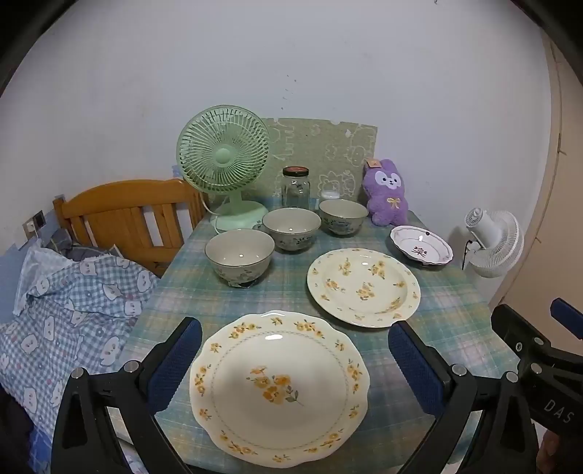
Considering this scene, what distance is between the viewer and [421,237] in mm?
542

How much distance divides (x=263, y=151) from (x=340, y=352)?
426mm

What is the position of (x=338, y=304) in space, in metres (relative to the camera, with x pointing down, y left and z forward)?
(0.075, -0.067, 0.331)

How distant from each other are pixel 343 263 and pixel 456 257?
0.82 meters

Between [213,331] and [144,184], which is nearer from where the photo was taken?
[213,331]

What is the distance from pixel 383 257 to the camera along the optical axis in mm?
437

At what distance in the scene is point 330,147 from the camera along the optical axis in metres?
0.64

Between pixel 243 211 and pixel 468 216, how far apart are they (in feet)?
2.62

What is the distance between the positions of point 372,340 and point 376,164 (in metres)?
0.54

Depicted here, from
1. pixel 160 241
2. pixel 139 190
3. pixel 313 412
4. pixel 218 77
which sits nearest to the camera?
pixel 313 412

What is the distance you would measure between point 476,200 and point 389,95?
23.09 inches

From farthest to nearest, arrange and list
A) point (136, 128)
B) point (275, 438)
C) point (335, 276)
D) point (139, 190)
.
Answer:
point (139, 190), point (136, 128), point (335, 276), point (275, 438)

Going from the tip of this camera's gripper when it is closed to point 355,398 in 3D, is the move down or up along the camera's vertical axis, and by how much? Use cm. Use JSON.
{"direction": "down", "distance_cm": 13.1}

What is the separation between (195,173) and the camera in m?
0.44

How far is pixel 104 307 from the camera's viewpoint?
0.54m

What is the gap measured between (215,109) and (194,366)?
1.514 feet

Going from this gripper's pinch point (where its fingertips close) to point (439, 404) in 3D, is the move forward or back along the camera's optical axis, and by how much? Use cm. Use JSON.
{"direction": "back", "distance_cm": 7.6}

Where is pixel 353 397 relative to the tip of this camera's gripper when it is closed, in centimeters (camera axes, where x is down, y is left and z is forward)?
(13.2, -7.0, 8.7)

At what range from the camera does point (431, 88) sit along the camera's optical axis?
0.49m

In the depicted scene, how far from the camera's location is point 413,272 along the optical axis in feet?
1.46

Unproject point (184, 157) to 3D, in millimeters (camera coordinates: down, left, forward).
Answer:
(-216, 243, 422)

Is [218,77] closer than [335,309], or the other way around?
[335,309]

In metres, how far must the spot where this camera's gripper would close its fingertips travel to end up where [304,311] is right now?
0.24

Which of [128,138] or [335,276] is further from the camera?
[128,138]

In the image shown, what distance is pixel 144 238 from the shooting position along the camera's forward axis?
31.05 inches

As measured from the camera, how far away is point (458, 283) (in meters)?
0.41

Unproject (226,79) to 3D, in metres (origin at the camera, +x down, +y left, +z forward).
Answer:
(-0.530, 0.203, 0.501)
